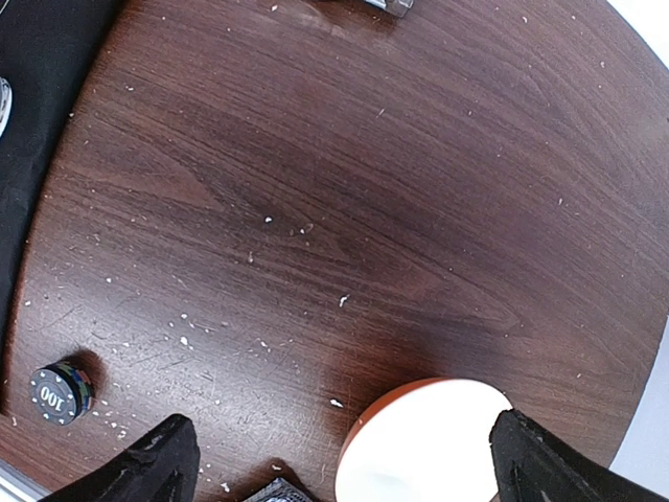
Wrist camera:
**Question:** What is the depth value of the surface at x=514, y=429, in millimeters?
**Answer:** around 79 mm

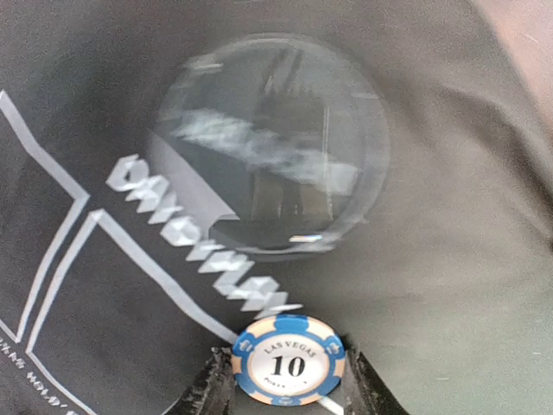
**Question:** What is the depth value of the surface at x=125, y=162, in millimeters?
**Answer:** around 79 mm

